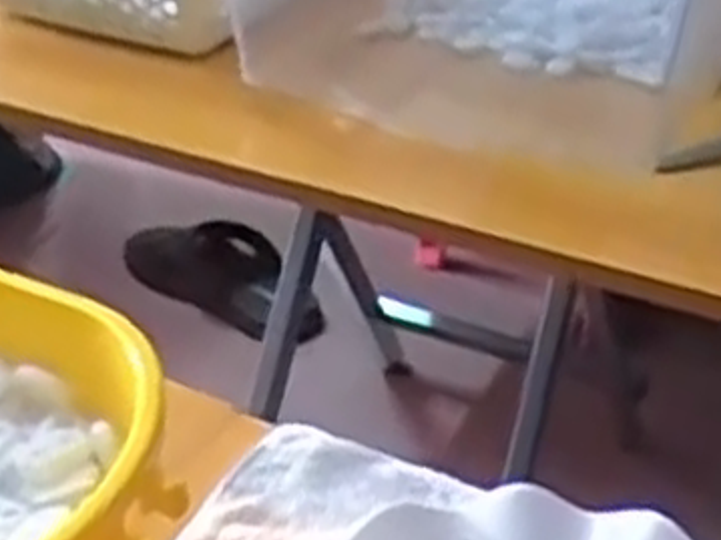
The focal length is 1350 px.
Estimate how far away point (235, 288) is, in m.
1.400
